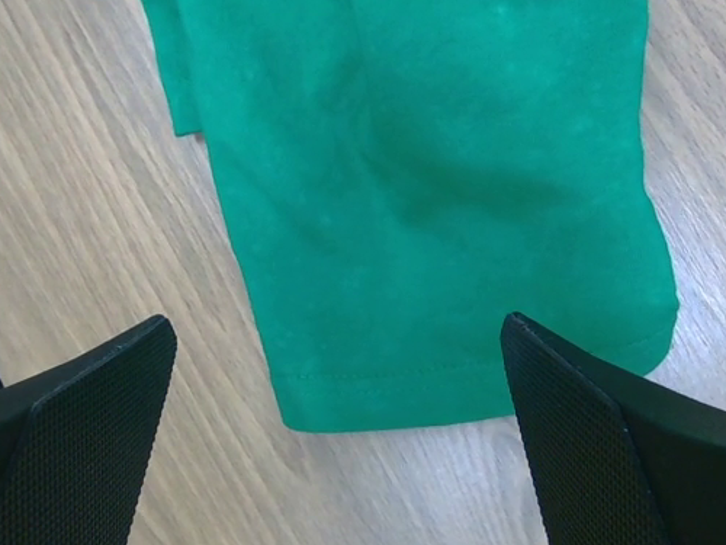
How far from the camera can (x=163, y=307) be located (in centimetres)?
22.9

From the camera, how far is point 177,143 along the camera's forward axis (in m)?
0.22

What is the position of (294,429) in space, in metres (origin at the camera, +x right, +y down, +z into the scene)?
(-0.027, 0.061, 0.223)

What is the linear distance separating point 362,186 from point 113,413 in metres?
0.11

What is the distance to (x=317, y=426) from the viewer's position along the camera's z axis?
21.1cm

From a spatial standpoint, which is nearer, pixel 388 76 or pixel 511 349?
pixel 511 349

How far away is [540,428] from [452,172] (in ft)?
0.28

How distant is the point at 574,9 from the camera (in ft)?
0.53

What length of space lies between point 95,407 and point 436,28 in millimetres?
135

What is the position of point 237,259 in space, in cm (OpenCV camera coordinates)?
(-4.7, -0.5, 21.4)

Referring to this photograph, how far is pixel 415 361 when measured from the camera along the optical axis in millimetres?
201

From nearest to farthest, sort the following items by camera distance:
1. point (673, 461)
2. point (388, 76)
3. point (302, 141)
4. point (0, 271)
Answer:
point (673, 461), point (388, 76), point (302, 141), point (0, 271)

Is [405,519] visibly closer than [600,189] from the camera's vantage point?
No

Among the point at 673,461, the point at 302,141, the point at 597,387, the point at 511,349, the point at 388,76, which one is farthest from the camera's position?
the point at 302,141

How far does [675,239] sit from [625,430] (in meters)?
0.12

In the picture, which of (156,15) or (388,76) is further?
(156,15)

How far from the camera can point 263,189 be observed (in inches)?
8.17

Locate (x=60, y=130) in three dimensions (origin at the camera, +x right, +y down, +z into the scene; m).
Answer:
(-0.125, -0.059, 0.230)

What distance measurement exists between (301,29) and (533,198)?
0.10 meters

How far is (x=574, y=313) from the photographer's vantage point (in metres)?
0.18

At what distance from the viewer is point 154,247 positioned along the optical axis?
22.7 cm

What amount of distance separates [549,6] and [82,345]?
21.9 cm

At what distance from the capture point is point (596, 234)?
16.8 centimetres
